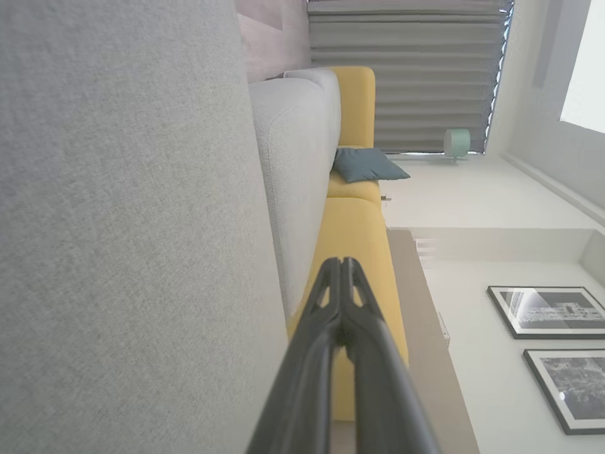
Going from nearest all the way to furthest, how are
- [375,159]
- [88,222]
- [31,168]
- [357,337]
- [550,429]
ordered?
[357,337], [31,168], [88,222], [550,429], [375,159]

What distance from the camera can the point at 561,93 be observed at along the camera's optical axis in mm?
2539

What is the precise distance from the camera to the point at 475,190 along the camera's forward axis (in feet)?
8.43

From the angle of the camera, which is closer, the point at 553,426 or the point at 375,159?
the point at 553,426

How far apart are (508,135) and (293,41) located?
2.69 meters

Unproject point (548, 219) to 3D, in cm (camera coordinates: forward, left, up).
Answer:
(200.9, -176.9, 5.8)

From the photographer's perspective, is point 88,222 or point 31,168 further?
point 88,222

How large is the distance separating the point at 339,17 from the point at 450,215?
239.1 cm

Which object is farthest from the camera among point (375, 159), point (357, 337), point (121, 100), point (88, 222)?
point (375, 159)

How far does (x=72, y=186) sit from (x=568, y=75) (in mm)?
3616

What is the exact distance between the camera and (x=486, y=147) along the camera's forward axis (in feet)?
11.52

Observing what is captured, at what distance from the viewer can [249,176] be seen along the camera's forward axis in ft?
1.26

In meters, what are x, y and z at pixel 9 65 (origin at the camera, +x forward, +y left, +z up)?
(0.127, 0.112, 0.062)

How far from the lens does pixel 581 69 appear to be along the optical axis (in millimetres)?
2234

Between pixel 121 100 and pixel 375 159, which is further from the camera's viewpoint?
pixel 375 159

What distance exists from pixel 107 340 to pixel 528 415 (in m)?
1.59

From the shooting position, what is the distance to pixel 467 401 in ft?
3.98

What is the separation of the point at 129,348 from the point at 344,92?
2858mm

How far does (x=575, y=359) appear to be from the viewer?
1283 mm

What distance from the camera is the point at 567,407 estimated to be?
3.621 feet

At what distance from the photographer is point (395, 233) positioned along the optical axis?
6.626 feet

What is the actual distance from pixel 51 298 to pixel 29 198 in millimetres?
43

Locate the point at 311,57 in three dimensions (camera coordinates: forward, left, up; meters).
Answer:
(3.395, -0.106, 1.834)
